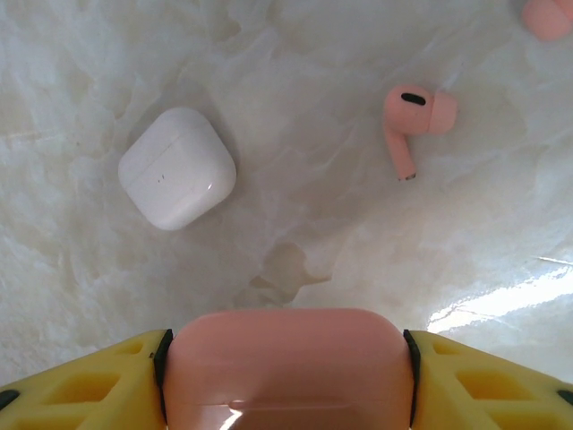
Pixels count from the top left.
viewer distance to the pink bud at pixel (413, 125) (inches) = 4.3
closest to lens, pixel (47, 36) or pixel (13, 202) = pixel (47, 36)
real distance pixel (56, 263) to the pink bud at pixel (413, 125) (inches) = 10.9
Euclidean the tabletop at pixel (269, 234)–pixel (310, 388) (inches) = 3.8
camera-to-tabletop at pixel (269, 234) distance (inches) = 6.6
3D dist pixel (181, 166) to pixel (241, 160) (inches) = 1.0
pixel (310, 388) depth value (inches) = 3.0
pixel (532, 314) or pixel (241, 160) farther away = pixel (241, 160)
